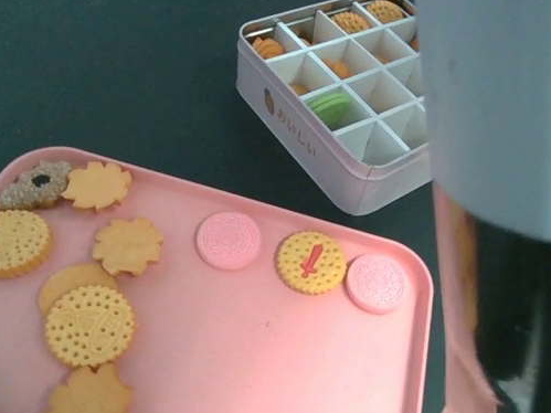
Tell me how far it is between the orange cookie at (99,181) and the divided box at (330,78).
188 mm.
Grasp planning: width of the orange cookie at (99,181)?
39 mm.
How wide do my fingers need to spread to hold the pale pink cookie at (230,231)?
43 mm.
